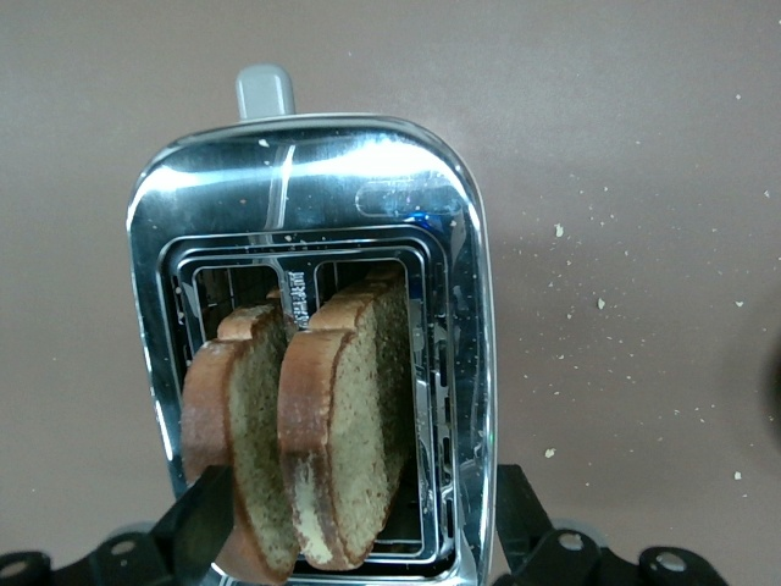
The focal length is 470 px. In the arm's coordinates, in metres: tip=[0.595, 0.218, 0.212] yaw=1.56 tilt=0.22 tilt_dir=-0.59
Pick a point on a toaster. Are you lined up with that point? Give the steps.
Toaster: pixel (281, 200)
Where the gripper would land: (378, 429)
Error right in the image ≈ -0.036 m
Error up in the image ≈ 0.093 m
Image right, in the arm's axes = (cos(yaw), sin(yaw)) = (cos(1.56), sin(1.56)) = (0.011, 1.000)
Image up, in the arm's axes = (-sin(yaw), cos(yaw)) = (-1.000, 0.011)
Move = error right × image right + error up × image up = -0.036 × (0.011, 1.000) + 0.093 × (-1.000, 0.011) = (-0.093, -0.035) m
Target = tip + move = (0.595, 0.218) + (-0.093, -0.035) = (0.502, 0.183) m
Distance to move = √((-0.093)² + (-0.035)²) = 0.099 m
Lined up (within 0.02 m)? 0.099 ≥ 0.02, so no
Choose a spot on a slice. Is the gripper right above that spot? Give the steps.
Slice: pixel (228, 409)
Where the gripper would land: (378, 429)
Error right in the image ≈ -0.048 m
Error up in the image ≈ 0.023 m
Image right, in the arm's axes = (cos(yaw), sin(yaw)) = (cos(1.56), sin(1.56)) = (0.011, 1.000)
Image up, in the arm's axes = (-sin(yaw), cos(yaw)) = (-1.000, 0.011)
Move = error right × image right + error up × image up = -0.048 × (0.011, 1.000) + 0.023 × (-1.000, 0.011) = (-0.024, -0.048) m
Target = tip + move = (0.595, 0.218) + (-0.024, -0.048) = (0.571, 0.170) m
Distance to move = √((-0.024)² + (-0.048)²) = 0.054 m
Lined up (within 0.02 m)? 0.054 ≥ 0.02, so no
